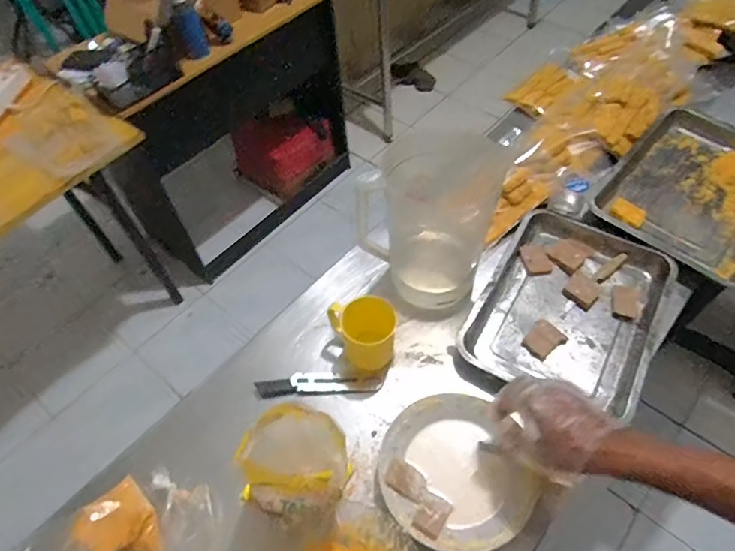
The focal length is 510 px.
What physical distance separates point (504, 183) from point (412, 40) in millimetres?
1954

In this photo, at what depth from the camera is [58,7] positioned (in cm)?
215.9

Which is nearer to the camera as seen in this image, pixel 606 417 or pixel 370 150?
pixel 606 417

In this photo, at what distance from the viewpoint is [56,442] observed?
187.9cm

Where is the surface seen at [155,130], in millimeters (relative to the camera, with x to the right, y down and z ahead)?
(-723, -495, 1741)

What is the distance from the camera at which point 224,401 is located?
83.9 cm

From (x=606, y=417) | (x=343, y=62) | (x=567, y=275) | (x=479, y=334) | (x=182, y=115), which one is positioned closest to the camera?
(x=606, y=417)

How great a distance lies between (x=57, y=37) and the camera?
2.206 m

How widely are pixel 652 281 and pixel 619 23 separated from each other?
754mm

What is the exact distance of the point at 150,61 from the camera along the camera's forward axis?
132.6cm

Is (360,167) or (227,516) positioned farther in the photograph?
(360,167)

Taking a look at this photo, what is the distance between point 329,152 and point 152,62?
2.627 feet

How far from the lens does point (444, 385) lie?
744mm

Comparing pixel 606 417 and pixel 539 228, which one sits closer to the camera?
pixel 606 417

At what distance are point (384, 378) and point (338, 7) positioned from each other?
6.286ft

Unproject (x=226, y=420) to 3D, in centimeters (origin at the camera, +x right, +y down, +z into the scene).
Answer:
(-23.1, 23.9, 83.6)

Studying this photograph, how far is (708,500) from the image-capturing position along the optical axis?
1.484 feet

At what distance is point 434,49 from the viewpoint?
2.593 metres

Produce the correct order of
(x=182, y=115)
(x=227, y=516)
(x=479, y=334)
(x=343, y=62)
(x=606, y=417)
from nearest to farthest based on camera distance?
(x=606, y=417) < (x=227, y=516) < (x=479, y=334) < (x=182, y=115) < (x=343, y=62)

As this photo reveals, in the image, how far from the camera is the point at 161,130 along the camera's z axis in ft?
5.777

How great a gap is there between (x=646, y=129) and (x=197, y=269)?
148.5cm

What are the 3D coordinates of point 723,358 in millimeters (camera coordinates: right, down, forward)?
(1088, 253, 1522)

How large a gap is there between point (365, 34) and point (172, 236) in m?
1.116
